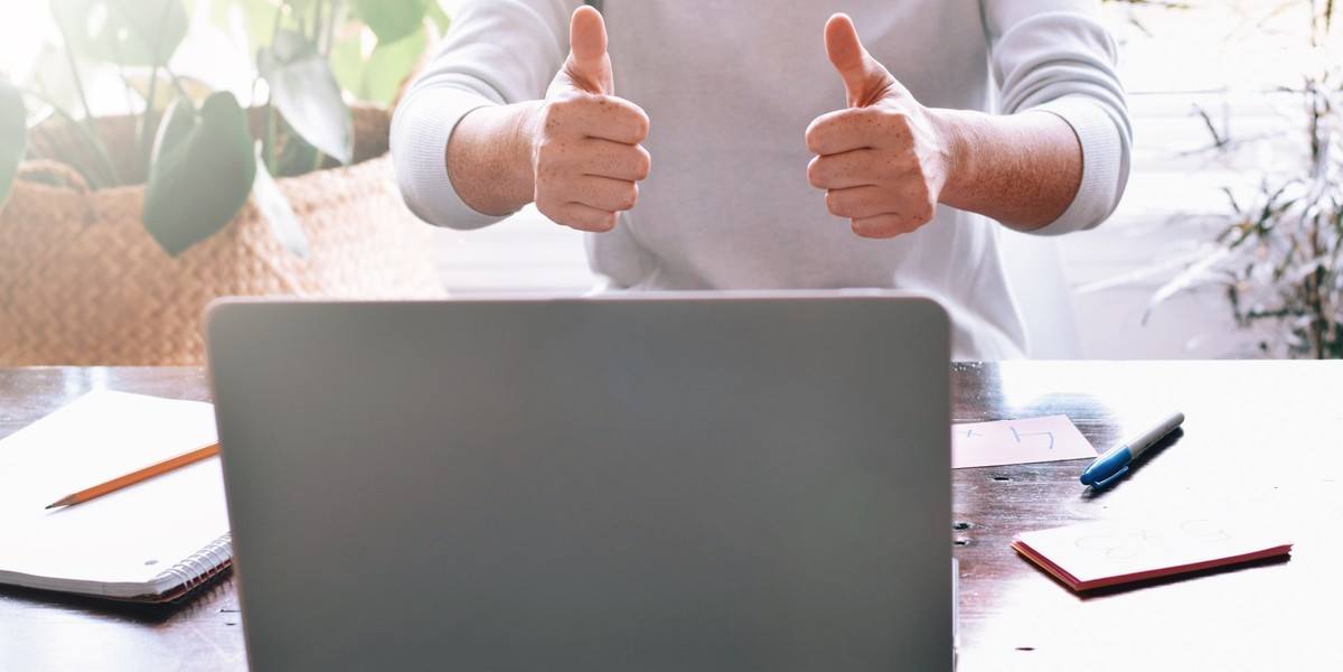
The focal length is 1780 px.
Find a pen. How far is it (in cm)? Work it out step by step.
Location: (1127, 453)
Edge pixels: (1082, 484), (1183, 414)
Size in the image = sqrt((1183 - 1082)^2 + (484 - 414)^2) = 123 px
Real size: about 5.9 cm
Distance from the camera = focal length * real size / size in the image = 1780 * 5.9 / 123 = 85.4 cm
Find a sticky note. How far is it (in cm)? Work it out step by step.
Location: (1143, 550)
Edge pixels: (1020, 552), (1288, 542)
Size in the image = sqrt((1288 - 1020)^2 + (552 - 542)^2) = 268 px
Real size: about 11.6 cm
Distance from the camera = focal length * real size / size in the image = 1780 * 11.6 / 268 = 77.0 cm
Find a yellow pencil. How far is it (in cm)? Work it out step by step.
Location: (137, 476)
Edge pixels: (47, 506), (217, 448)
Size in the image = sqrt((217 - 47)^2 + (506 - 448)^2) = 180 px
Real size: about 8.8 cm
Distance from the camera = focal length * real size / size in the image = 1780 * 8.8 / 180 = 87.0 cm
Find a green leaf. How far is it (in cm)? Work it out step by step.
Location: (199, 173)
Edge pixels: (170, 254), (226, 93)
Size in the image = sqrt((226 - 170)^2 + (254 - 93)^2) = 170 px
Real size: about 14.5 cm
Distance from the camera = focal length * real size / size in the image = 1780 * 14.5 / 170 = 151.8 cm
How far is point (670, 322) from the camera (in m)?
0.610
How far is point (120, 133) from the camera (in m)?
1.769
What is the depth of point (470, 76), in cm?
117.3
